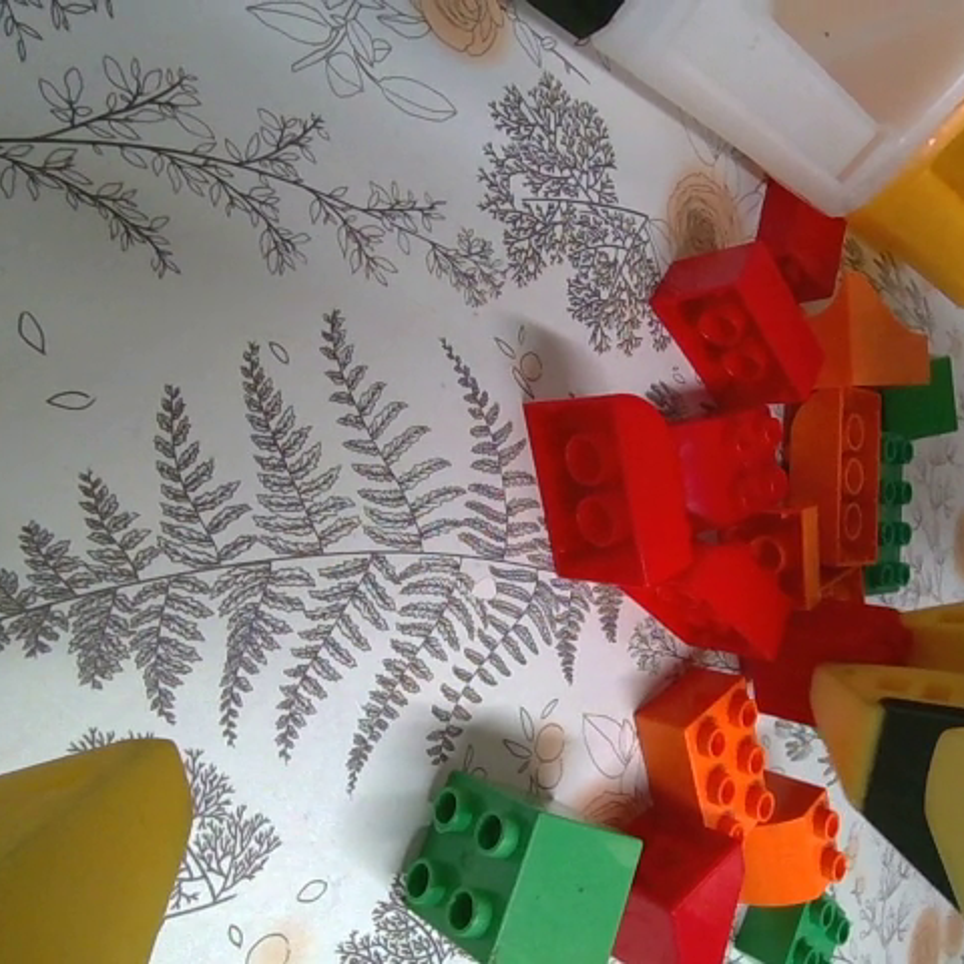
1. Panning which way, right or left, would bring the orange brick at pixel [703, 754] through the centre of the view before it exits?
Right.
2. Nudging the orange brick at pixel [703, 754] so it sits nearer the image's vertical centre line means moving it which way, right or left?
Left.
